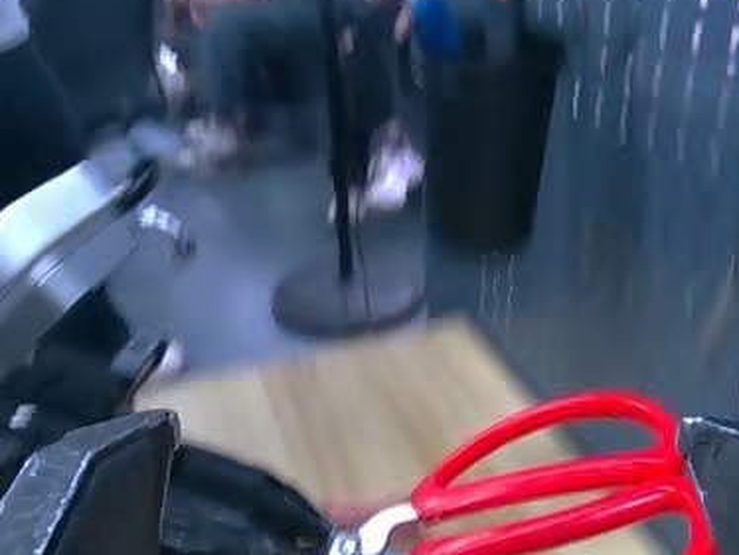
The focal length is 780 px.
Okay, the spot at pixel (465, 317) versus the spot at pixel (489, 22): which one's closer to the camera? Answer in a sentence.
The nearer one is the spot at pixel (489, 22).
What's the distance from my viewpoint to the spot at pixel (439, 313)? Tell me briefly.
Roughly 747 mm from the viewpoint.
Figure out whether the spot at pixel (656, 315) or the spot at pixel (70, 234) is nearer the camera. Tell me briefly.
Closer: the spot at pixel (70, 234)
In this picture, how far from the camera is the spot at pixel (643, 283)? Tell me briefly.
Looks like 420 mm.
what is distance of the spot at pixel (99, 257) to the camera
Answer in a sentence.
The spot at pixel (99, 257) sits about 200 mm away.
